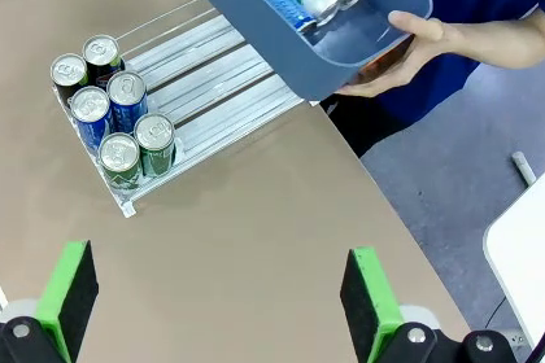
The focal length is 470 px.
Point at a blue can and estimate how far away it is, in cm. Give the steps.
Location: (127, 88)
Edges: (112, 106), (146, 98)
Size in pixels = √((146 - 112)² + (106 - 98)²) = 35 px
Actual size ≈ 4.6 cm
Depth = focal length · actual size / size in pixels = 470 · 4.6 / 35 = 61.8 cm
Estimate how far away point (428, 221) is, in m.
1.695
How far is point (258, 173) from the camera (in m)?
0.727
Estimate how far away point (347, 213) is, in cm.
71.4
